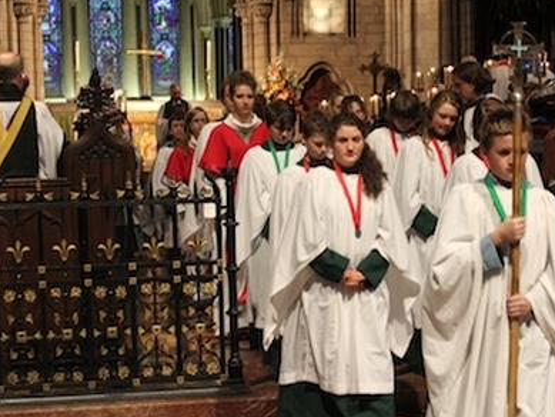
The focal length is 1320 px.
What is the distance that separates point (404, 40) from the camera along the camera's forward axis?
22961 mm

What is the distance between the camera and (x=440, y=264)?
5.08m

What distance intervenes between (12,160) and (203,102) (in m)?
22.1

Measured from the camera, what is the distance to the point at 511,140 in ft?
16.5

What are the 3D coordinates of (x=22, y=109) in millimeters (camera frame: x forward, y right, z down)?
(8522, -1623, -630)

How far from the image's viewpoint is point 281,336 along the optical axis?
23.5 feet

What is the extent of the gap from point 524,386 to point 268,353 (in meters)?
3.01

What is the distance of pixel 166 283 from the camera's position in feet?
25.4

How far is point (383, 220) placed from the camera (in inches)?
262

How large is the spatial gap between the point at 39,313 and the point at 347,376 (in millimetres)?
2493

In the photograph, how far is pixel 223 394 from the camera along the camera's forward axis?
7.62 meters

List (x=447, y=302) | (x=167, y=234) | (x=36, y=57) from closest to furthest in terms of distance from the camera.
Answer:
(x=447, y=302), (x=167, y=234), (x=36, y=57)

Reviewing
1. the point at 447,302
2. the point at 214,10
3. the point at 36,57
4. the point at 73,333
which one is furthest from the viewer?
the point at 214,10

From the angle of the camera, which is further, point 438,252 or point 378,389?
point 378,389

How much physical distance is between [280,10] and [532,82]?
14696 mm

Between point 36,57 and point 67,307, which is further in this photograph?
point 36,57

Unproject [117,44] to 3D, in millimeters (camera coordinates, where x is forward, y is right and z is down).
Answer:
(34425, -4109, -4205)

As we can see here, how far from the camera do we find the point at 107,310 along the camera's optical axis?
7.89m

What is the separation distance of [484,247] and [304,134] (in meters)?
2.25

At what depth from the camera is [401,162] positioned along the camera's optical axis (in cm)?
809

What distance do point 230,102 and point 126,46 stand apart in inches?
1020

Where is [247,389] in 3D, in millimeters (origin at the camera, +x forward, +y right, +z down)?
(7703, -175, 1053)

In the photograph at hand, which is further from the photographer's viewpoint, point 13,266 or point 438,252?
point 13,266
